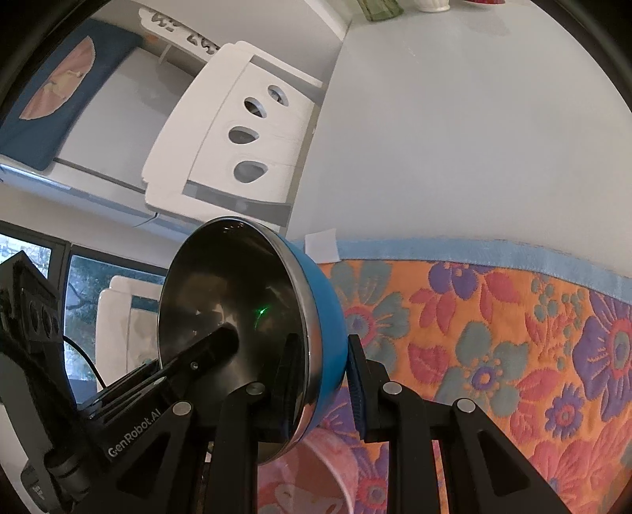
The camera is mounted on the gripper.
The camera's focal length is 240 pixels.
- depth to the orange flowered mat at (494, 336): 13.5 centimeters
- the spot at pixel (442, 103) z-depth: 19.2 centimeters
